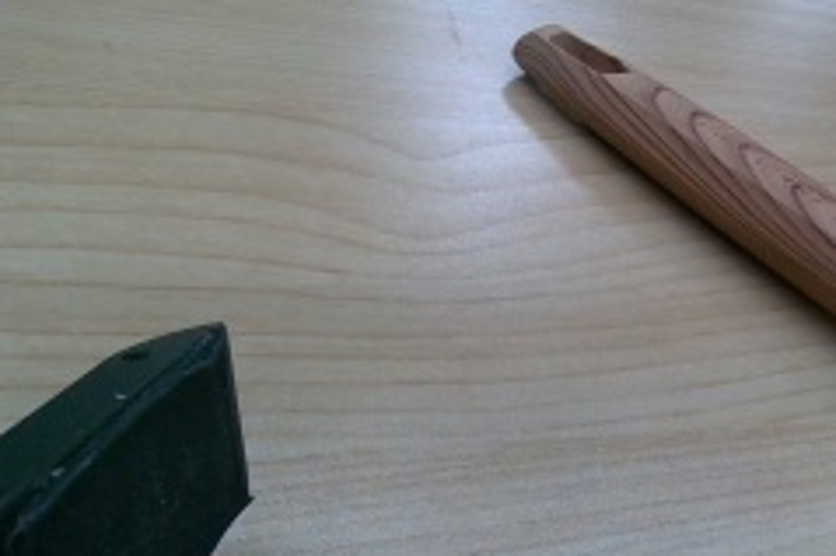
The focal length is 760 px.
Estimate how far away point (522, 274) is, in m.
0.153
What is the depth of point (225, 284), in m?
0.135
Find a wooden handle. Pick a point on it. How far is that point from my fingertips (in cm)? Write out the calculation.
Where the fingertips would meet: at (607, 382), depth ≈ 11.2 cm
Wooden handle: at (743, 190), depth ≈ 16.2 cm
Forward = object depth - fingertip depth = 16.2 - 11.2 = 5.0 cm
Right of the fingertips ≈ 3.4 cm
Down from the fingertips ≈ -3.8 cm
Straight-line distance = √(forward² + right² + down²) = √(5.0² + 3.4² + (-3.8)²) = 7.1 cm
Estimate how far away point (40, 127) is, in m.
0.149
